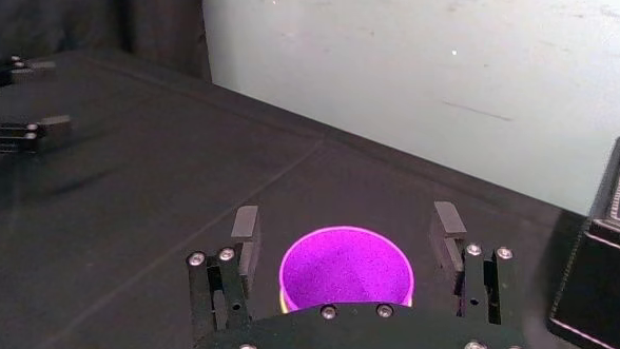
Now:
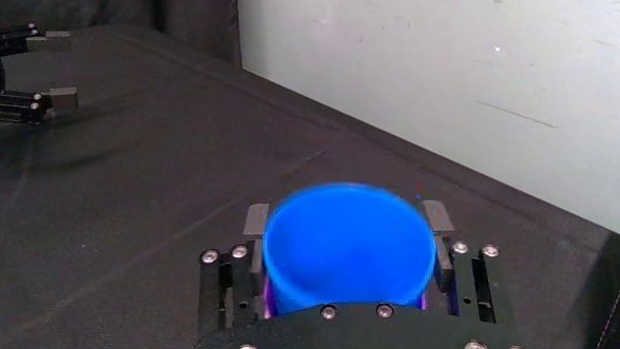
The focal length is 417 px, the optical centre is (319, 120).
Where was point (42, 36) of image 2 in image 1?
[27, 68]
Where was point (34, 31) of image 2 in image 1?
[18, 63]
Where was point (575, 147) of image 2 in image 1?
[529, 137]
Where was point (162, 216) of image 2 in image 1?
[160, 231]
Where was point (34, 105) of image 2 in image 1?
[30, 136]
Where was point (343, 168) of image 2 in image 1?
[324, 172]
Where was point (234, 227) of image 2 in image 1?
[226, 233]
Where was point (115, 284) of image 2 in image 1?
[125, 297]
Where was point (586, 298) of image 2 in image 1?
[545, 268]
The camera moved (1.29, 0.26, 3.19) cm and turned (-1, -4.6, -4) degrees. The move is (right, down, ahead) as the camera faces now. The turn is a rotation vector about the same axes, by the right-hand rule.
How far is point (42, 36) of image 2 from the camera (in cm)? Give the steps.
Match in image 1: (27, 68)
Lens distortion: small
With the camera's turn undone = (27, 68) rotated by (1, 4.6, 4) degrees = (78, 45)
Parallax in x = 78 - 42 = 36 px
Pixels from centre = 78 - 319 = -241 px
Depth = (focal length · move right - pixels from centre · move ahead) / parallax = (417 · 1.29 - (-241) · 3.19) / 36 = (537.93 - (-768.79)) / 36 = 1306.72 / 36 = 36.3 cm
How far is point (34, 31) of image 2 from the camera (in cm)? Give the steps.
Match in image 1: (18, 63)
Lens distortion: small
With the camera's turn undone = (18, 63) rotated by (1, 4.6, 4) degrees = (70, 40)
Parallax in x = 70 - 34 = 36 px
Pixels from centre = 70 - 319 = -249 px
Depth = (focal length · move right - pixels from centre · move ahead) / parallax = (417 · 1.29 - (-249) · 3.19) / 36 = (537.93 - (-794.31)) / 36 = 1332.24 / 36 = 37.0 cm
